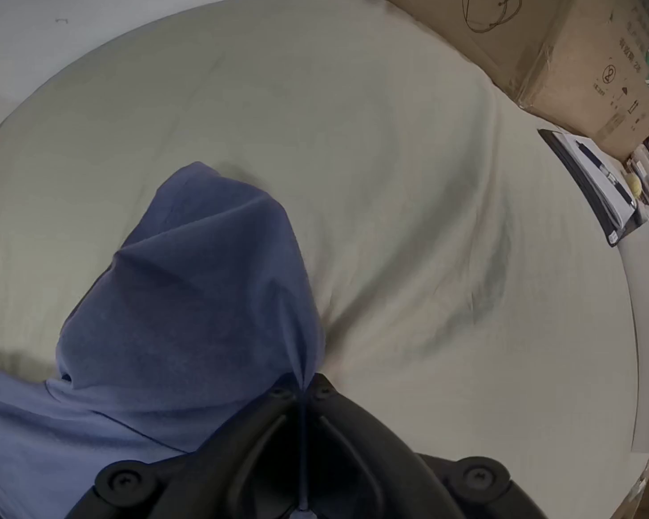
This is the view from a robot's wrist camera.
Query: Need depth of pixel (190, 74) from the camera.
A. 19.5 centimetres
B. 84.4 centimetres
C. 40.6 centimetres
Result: A. 19.5 centimetres
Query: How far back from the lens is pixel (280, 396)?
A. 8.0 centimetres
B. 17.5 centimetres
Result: A. 8.0 centimetres
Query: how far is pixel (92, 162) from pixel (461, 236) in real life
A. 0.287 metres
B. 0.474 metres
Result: A. 0.287 metres
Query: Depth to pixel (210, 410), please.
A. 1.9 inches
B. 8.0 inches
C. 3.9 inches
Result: C. 3.9 inches
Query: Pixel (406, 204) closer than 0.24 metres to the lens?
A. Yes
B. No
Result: A. Yes
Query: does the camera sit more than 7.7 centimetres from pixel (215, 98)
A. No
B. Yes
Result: B. Yes
